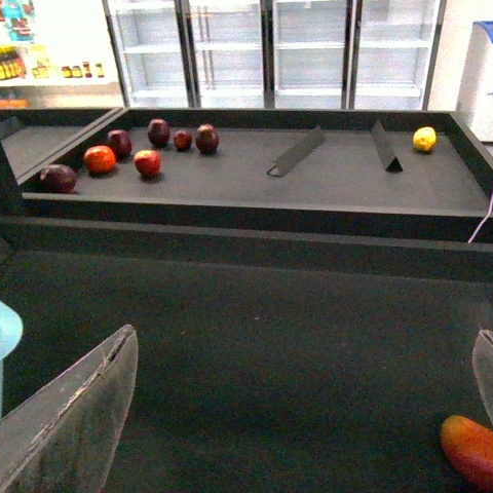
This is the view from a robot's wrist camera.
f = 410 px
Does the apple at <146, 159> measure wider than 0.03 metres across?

Yes

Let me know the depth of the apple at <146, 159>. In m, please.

1.158 metres

